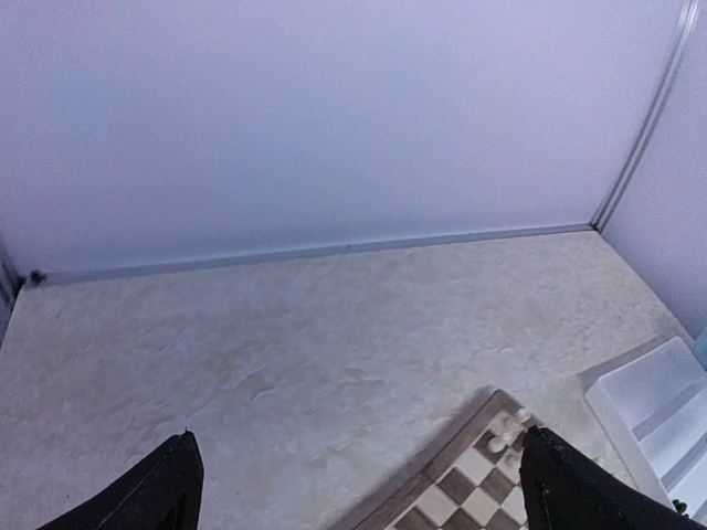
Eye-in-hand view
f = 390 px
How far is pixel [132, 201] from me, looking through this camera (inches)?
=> 17.4
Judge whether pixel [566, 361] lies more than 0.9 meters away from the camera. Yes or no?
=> no
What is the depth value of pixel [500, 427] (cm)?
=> 36.4
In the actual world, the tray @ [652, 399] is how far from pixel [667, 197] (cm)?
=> 47.2
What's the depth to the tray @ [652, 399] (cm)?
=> 43.8
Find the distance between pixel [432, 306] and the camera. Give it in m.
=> 0.524
